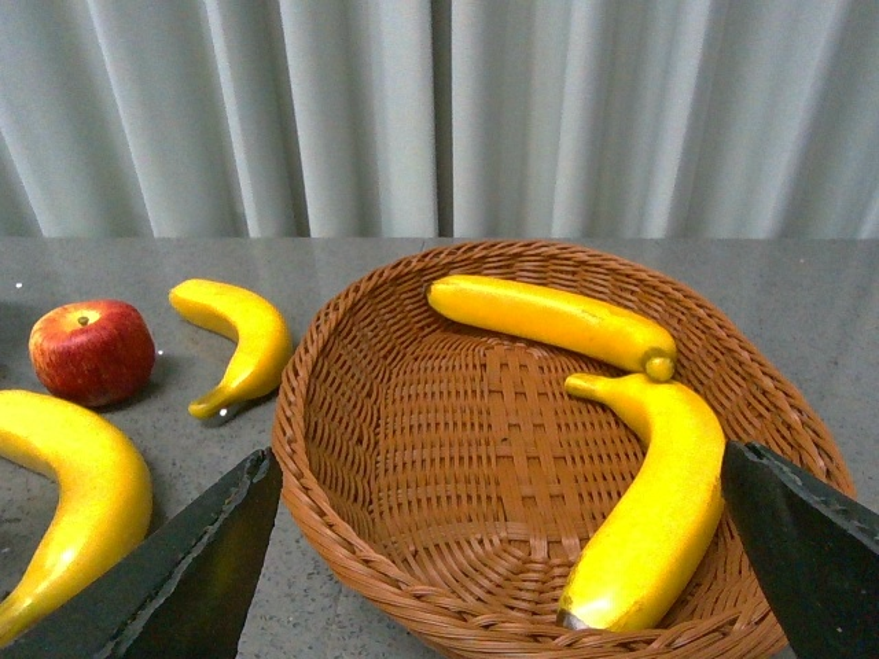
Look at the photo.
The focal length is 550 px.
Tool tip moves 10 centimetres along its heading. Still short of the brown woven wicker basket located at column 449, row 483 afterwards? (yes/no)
Yes
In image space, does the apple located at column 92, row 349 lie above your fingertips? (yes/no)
Yes
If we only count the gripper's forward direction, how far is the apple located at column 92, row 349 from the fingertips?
9 inches
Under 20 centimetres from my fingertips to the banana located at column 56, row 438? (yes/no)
No
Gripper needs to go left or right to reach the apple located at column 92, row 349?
Left
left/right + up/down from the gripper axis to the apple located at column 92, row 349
9 inches left, 4 inches down
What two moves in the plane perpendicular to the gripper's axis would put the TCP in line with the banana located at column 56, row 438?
8 inches left, 5 inches down
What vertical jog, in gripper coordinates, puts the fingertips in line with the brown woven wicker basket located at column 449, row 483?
6 inches down
